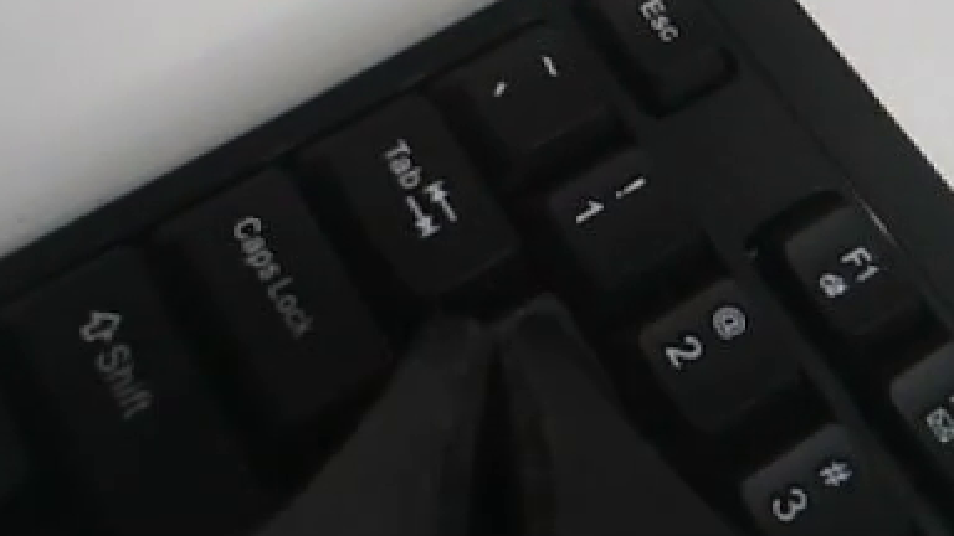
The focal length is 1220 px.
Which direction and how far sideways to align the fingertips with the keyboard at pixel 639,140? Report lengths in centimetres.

Roughly 1.9 centimetres to the right.

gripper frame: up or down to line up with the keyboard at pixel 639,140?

You'd move up.

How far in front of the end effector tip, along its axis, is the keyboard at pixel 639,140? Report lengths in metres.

The keyboard at pixel 639,140: 0.038 metres.

